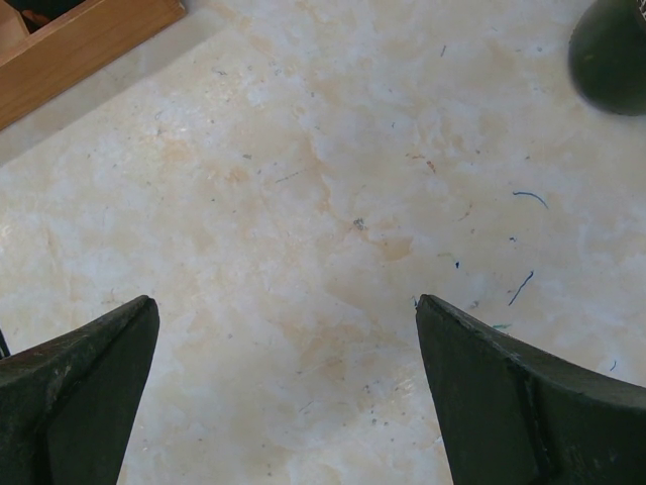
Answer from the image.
(1) Calculate the distance from the surface at (345,170) to the surface at (271,345). I need it in cm. Digits only.
Solution: 12.2
(2) Find the distance between the surface at (277,120) and the camera. I need it in cm. Digits only.
Solution: 28.6
(3) Tell me how far into the scene the surface at (244,139) sits, measured from the camera. I need it in cm. Digits only.
Solution: 28.7
(4) From where the camera is, is the surface at (602,39) the more distant one compared to the surface at (271,345)? Return a boolean.
Solution: false
(5) Taking depth into account, what's the distance between the surface at (92,74) and the surface at (602,39) in cm? Digits only.
Solution: 31.4
(6) I'd like the distance from the camera to the surface at (92,74). I need it in cm. Digits only.
Solution: 30.1
(7) Please report the distance between the lens and the surface at (356,203). I need it in cm. Digits only.
Solution: 27.8
